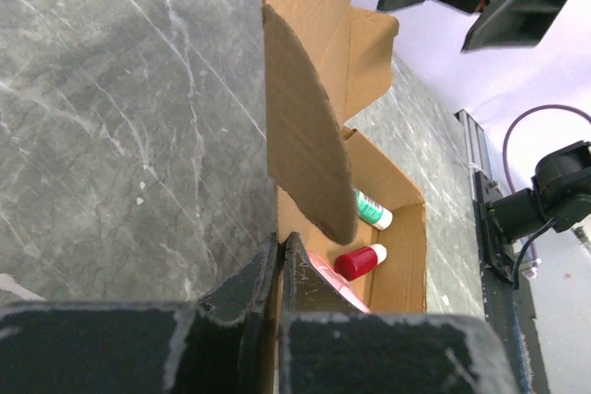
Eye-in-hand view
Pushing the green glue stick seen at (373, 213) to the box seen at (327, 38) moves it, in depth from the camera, closer
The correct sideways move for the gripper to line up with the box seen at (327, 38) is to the right.
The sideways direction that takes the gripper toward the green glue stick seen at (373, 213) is right.
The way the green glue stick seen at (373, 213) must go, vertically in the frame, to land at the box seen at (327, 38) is up.
